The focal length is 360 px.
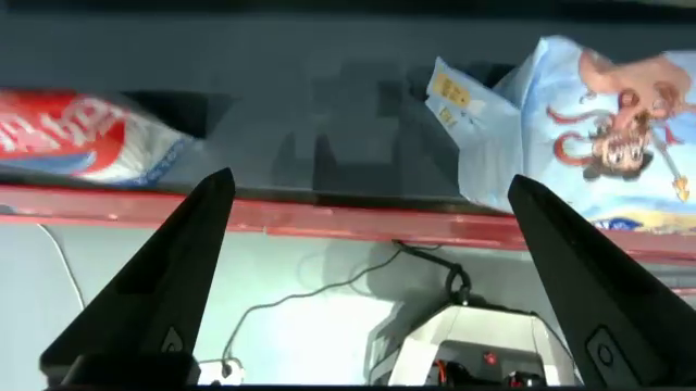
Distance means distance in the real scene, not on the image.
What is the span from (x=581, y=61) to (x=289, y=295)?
1103mm

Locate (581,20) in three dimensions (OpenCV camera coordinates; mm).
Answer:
(168, -128, 257)

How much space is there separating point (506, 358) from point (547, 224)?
94.0 centimetres

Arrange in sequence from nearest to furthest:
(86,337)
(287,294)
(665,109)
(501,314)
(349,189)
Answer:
(86,337) → (665,109) → (349,189) → (501,314) → (287,294)

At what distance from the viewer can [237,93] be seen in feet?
0.884

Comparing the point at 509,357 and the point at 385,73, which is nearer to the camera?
the point at 385,73

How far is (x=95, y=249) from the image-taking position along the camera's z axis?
1144mm

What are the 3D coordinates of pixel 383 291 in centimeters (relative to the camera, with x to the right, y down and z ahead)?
(11.5, 29.1, 113.3)

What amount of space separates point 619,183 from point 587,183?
12 millimetres

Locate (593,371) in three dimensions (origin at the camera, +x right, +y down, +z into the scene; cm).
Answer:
(5.9, 4.1, 8.6)

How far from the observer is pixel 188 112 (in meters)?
0.271

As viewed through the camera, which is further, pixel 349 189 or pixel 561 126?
pixel 349 189

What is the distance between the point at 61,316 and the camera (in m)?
1.202

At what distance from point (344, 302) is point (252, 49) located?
979mm

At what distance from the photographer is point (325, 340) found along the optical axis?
1.160 m

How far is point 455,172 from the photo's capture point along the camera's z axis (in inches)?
10.02

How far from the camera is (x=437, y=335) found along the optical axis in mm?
894

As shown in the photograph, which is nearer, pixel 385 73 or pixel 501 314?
pixel 385 73

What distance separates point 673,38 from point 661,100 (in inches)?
6.24

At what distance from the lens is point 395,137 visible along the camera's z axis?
0.849 feet

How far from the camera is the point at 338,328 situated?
1153 millimetres

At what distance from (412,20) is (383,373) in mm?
912

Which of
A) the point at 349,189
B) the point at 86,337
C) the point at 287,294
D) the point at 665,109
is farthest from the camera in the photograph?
the point at 287,294
